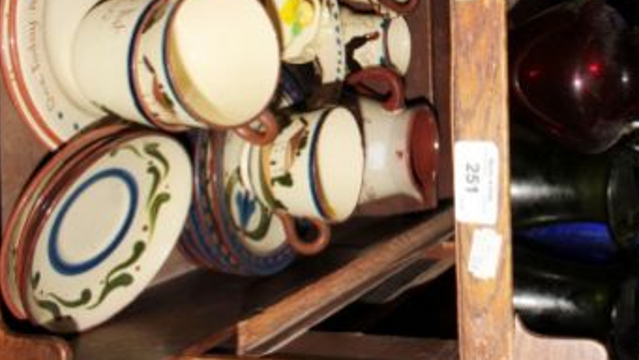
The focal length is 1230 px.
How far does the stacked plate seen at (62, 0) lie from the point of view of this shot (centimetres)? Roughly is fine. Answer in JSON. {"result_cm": 85}
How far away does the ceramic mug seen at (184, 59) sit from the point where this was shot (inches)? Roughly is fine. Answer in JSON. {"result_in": 33}
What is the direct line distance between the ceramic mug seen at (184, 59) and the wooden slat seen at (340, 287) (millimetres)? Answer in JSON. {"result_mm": 232}
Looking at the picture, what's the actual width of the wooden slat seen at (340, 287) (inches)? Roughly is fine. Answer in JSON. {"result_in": 1}
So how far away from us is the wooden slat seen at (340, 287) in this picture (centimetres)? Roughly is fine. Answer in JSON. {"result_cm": 95}
